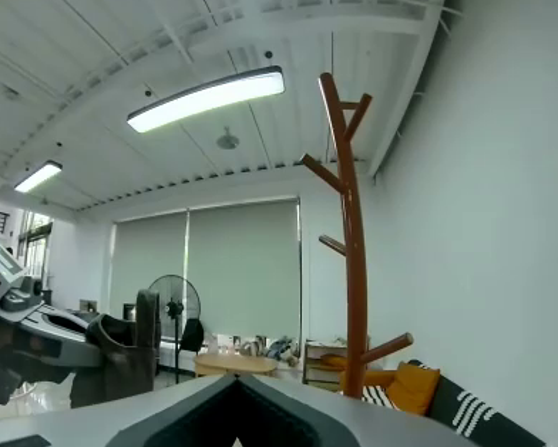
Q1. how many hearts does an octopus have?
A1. An octopus has three hearts.

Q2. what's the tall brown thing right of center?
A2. It's a wooden coat rack with angled pegs.

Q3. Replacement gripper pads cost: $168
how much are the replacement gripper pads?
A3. They cost $168.

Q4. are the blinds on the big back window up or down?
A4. They're pulled down.

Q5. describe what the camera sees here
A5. A white room with a corrugated ceiling and lit lamps, a brown wooden stand with pegs, a fan by a covered window, a low wooden table and a sofa with cushions, with a dark gripper at the bottom edge.

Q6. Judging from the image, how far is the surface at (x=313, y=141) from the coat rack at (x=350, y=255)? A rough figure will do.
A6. 2.1 m

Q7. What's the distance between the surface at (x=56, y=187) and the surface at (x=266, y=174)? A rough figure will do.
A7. 3.0 m

